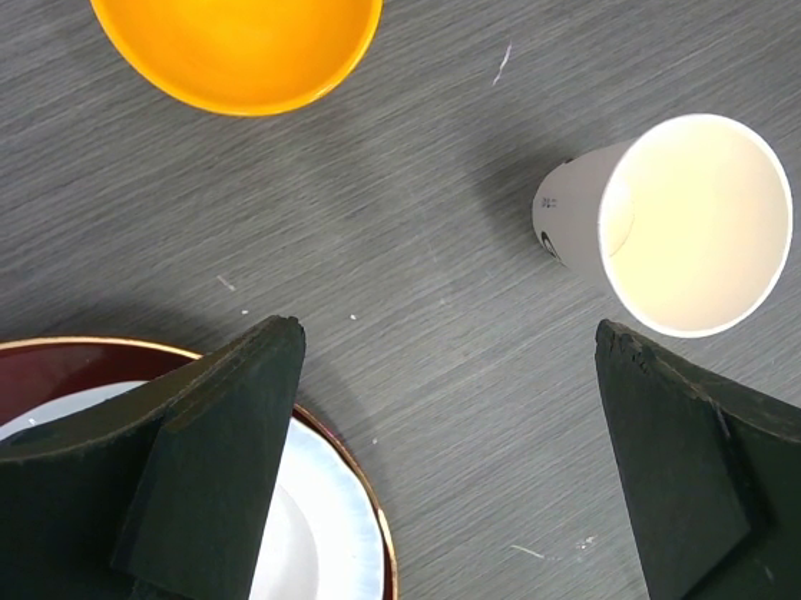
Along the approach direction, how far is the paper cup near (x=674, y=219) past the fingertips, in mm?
About 114 mm.

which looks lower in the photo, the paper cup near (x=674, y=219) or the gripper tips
The gripper tips.

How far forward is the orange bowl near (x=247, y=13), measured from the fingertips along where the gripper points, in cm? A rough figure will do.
About 17 cm.

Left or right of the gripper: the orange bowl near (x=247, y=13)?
Left.

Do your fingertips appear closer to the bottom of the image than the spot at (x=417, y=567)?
No.

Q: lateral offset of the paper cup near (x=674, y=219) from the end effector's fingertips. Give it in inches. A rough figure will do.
4 in right.

